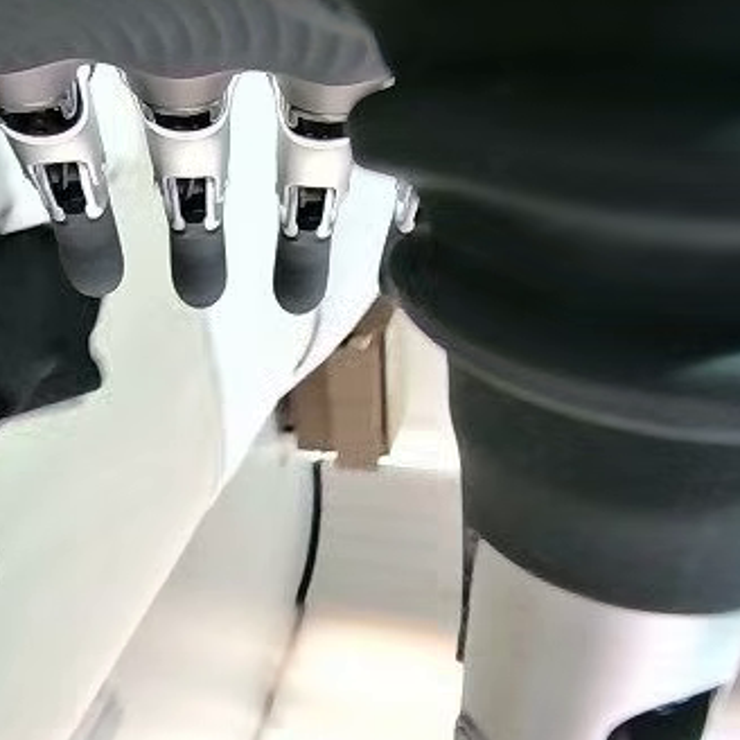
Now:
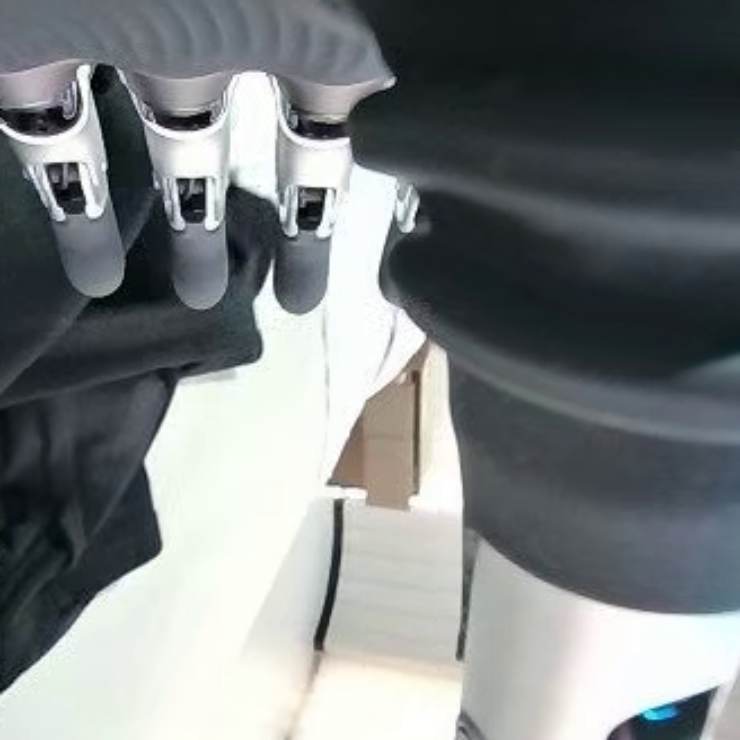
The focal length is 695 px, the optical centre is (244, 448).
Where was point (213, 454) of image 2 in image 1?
[61, 477]
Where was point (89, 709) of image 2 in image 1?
out of view
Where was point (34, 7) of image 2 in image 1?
on the gripper
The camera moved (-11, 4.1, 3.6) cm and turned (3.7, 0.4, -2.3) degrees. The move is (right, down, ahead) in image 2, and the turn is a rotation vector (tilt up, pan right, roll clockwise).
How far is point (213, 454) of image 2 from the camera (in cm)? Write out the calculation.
Same point in image 1: (61, 477)
Lens distortion: small
Corrected for the turn = (61, 477) rotated by (-3.7, -0.4, 2.3) degrees = (53, 515)
Parallax in x = 53 − 213 = -160 px
Pixels from centre = 53 − 244 = -191 px
Depth = (focal length × move right − pixels from centre × move ahead) ÷ parallax = (695 × (-11) − (-191) × 3.6) ÷ (-160) = (-7645 − (-687.6)) ÷ (-160) = -6957.4 ÷ (-160) = 43.5 cm
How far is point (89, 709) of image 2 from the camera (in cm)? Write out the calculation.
Same point in image 1: out of view, so can't triangulate
Estimated depth ≈ 35.6 cm
